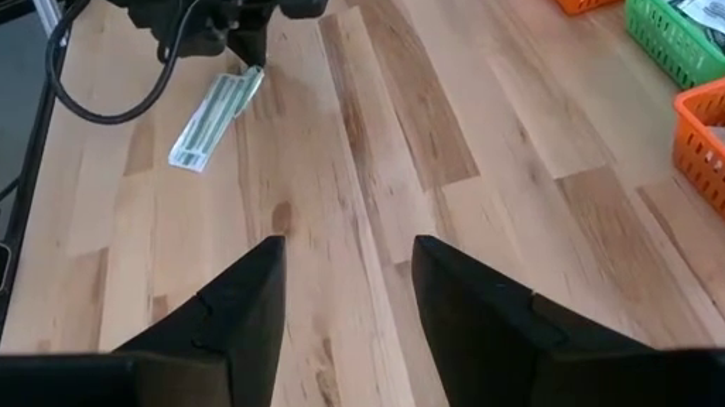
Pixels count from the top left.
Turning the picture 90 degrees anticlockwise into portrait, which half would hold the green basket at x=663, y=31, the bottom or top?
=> top
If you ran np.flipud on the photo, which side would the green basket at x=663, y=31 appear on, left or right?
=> right
